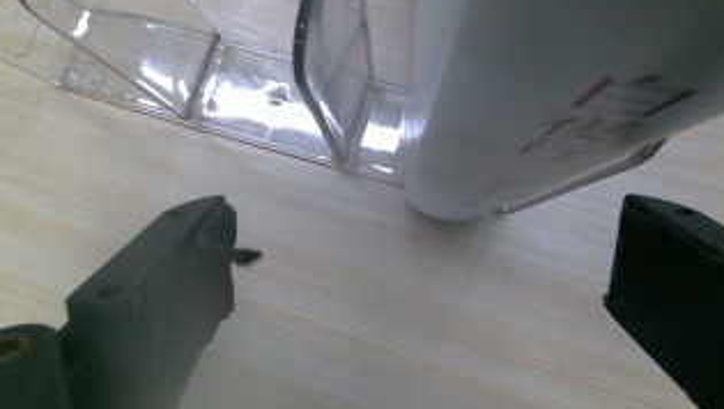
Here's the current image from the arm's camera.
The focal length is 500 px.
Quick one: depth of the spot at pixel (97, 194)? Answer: 24.9 centimetres
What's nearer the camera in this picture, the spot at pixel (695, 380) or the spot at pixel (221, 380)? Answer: The spot at pixel (695, 380)
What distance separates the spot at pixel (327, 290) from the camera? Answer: 23.2 centimetres
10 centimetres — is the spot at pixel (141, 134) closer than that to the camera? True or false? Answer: False
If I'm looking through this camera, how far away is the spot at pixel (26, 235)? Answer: 25.0 centimetres
